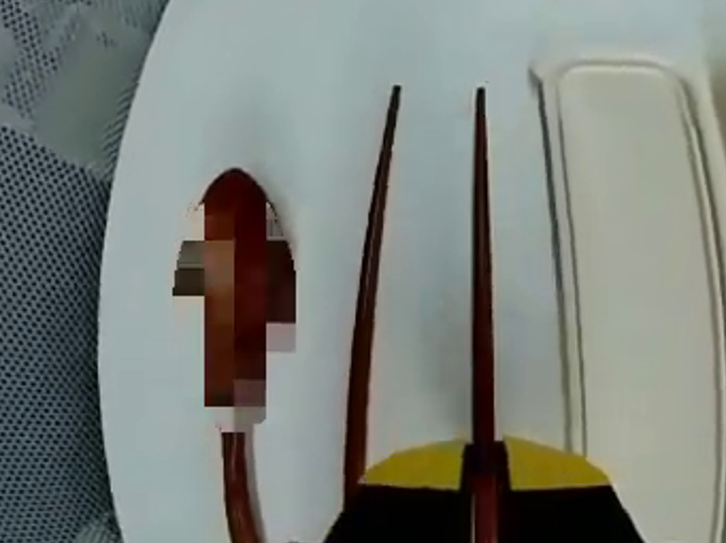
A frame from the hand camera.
Question: How much distance lies between the spot at x=365, y=156 and the wooden spoon located at x=239, y=358, point to point? If it isn't there, say "missing".
Answer: 7.9 cm

Question: Report the depth value at the spot at x=556, y=107.
Answer: 13.3 cm

Question: how about the dark wooden chopstick located at x=482, y=277, is it farther than 9 cm from the camera
Write 1 for yes and 0 for no. If it isn't there, say "missing".
Answer: 1

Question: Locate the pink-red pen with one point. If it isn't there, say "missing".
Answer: missing

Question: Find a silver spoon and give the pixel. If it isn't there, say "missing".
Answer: missing

Question: How much more remote from the camera is the spot at x=152, y=439 than the spot at x=437, y=262?
Answer: 2.2 cm

